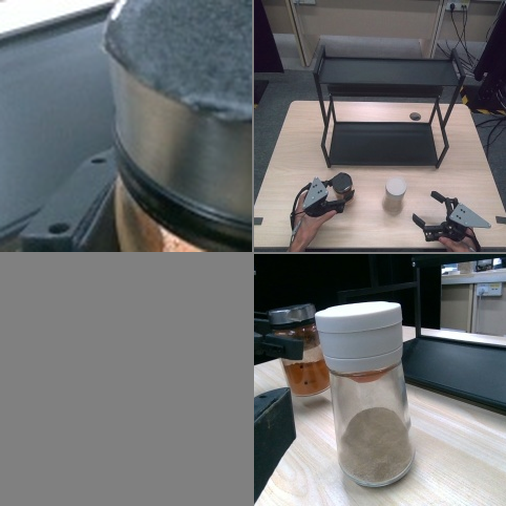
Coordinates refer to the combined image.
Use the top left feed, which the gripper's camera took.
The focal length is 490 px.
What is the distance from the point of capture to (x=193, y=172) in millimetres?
58

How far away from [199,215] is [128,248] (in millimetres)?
25

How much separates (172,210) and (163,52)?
2.0cm

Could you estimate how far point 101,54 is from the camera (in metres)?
0.415

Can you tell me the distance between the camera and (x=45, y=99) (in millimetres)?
361

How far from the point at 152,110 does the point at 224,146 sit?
0.010 metres

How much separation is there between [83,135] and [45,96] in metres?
0.060

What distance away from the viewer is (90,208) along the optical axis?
8.2 centimetres

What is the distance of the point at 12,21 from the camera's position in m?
0.498

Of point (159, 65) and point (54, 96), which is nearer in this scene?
point (159, 65)

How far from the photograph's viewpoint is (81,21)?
48.5 cm

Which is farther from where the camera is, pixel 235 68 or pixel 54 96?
pixel 54 96

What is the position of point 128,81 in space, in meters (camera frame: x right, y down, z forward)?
(0.001, -0.005, 0.062)

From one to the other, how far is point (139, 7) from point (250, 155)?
0.114ft

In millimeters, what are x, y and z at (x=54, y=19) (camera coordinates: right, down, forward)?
(-64, -101, 492)

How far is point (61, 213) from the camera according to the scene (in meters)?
0.082

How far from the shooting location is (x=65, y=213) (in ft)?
0.269

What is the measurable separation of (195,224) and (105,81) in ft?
1.044

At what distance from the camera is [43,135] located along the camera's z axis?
32.2 cm

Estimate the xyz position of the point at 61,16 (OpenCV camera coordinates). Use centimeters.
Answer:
(-5.8, -10.4, 49.5)
